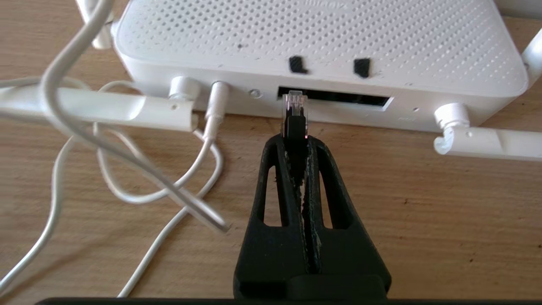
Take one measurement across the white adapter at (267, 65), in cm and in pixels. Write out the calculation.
True size ≈ 19.4 cm
Opposite edges: (124, 65), (523, 65)
Size in pixels = 523 − 124 = 399 px
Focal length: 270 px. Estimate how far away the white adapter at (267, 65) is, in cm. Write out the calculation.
Depth = focal length × true size / size in pixels = 270 × 19.4 / 399 = 13.1 cm
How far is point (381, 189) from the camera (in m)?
0.14
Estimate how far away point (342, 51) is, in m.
0.13
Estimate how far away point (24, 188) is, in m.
0.13
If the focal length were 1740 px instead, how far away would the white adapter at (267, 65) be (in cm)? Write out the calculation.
Depth = focal length × true size / size in pixels = 1740 × 19.4 / 399 = 84.6 cm
